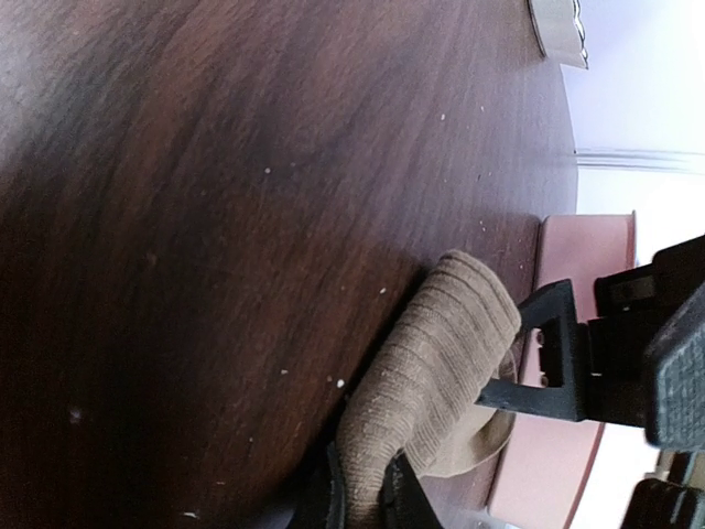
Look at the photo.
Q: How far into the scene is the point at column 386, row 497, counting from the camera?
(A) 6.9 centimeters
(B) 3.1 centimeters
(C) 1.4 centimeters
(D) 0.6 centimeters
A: (A) 6.9 centimeters
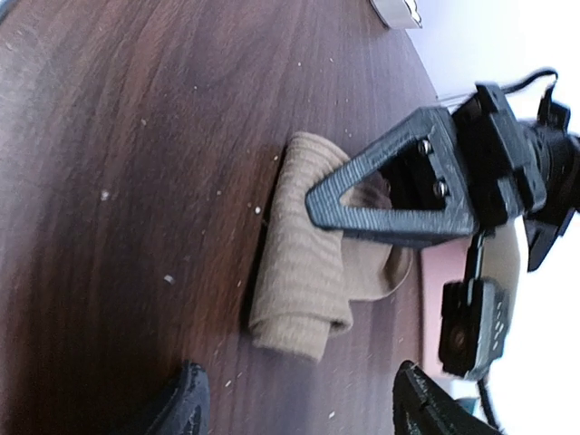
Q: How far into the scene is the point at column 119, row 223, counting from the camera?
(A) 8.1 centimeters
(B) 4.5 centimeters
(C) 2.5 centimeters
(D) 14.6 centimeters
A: (A) 8.1 centimeters
